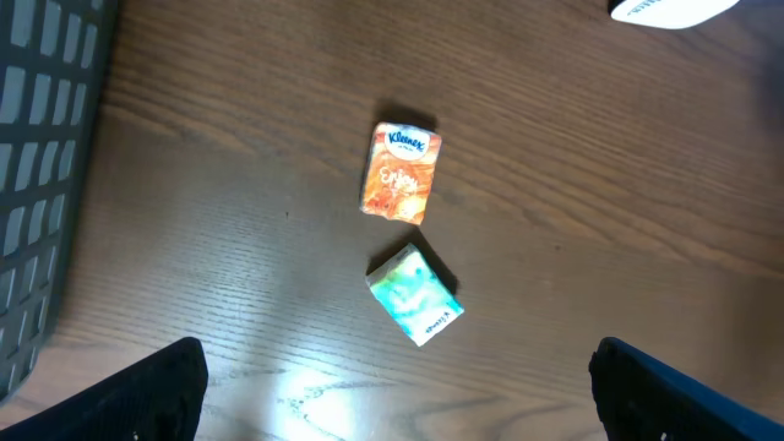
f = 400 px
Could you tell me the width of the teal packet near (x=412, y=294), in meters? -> 0.050 m.
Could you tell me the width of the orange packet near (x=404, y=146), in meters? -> 0.052 m.
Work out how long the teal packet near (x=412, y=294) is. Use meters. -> 0.077 m.
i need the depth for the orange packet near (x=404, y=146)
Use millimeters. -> 310 mm.
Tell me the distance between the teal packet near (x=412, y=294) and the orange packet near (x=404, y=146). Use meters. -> 0.122 m.
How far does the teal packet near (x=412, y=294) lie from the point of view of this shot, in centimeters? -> 33.2 cm.
